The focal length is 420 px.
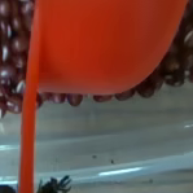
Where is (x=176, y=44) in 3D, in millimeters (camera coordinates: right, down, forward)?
(27, -18, 147)

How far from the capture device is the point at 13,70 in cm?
14.3

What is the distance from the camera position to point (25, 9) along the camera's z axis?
13.8cm

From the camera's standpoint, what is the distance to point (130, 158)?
0.648ft

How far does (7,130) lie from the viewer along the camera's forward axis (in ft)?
0.632

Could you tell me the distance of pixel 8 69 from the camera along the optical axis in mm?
142

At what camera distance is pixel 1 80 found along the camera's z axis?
144mm

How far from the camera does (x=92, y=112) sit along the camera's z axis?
191 millimetres

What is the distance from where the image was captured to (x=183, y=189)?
0.202m

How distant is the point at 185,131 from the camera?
194 mm

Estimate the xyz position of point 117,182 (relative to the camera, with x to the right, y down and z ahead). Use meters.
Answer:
(0.009, 0.039, 0.201)
